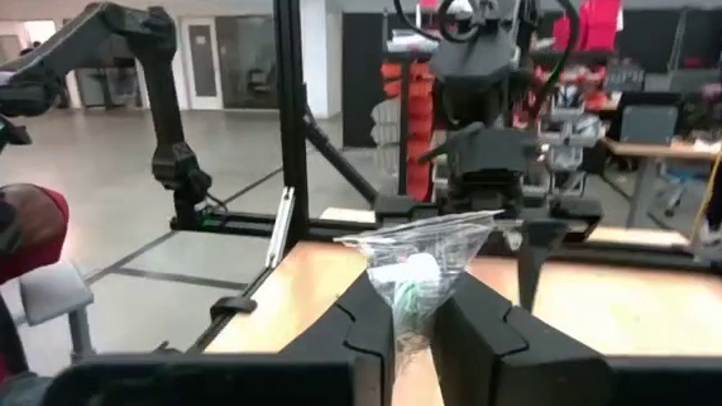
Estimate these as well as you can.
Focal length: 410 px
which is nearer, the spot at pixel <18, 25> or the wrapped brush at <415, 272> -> the wrapped brush at <415, 272>
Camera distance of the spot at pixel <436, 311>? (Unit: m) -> ~0.09m
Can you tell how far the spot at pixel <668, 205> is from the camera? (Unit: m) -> ~2.92m
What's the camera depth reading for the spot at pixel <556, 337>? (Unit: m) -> ~0.06m
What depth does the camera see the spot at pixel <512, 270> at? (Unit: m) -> ~0.68m
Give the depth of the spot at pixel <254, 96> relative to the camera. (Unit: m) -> ~5.05m
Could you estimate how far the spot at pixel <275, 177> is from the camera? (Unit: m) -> ~3.97m
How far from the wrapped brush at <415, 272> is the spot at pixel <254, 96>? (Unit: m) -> ~5.31m
